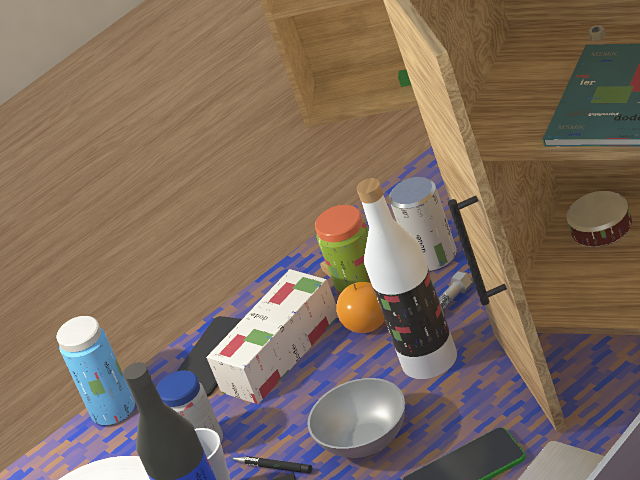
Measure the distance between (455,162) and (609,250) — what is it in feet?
1.503

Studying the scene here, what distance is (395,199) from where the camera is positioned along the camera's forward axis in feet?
12.083

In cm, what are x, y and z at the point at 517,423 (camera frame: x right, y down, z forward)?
(25.2, 23.4, 344.8)

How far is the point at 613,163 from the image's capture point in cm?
369.2

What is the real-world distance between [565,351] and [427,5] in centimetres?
50.9

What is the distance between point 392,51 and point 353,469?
247.1 centimetres

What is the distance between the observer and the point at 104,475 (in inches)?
141.22

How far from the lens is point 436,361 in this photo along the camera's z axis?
355.1cm

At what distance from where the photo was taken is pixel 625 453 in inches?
120.77

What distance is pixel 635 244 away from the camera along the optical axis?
11.937 ft

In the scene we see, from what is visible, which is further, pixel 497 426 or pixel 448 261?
pixel 448 261

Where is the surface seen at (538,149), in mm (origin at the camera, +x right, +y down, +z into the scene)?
(272, -113, 3365)

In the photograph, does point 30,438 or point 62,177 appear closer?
point 30,438

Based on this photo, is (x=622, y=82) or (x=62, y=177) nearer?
(x=622, y=82)

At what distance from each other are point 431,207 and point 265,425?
37.7 cm

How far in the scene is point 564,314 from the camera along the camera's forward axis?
3569mm

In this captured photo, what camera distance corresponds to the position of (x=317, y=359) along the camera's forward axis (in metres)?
3.662
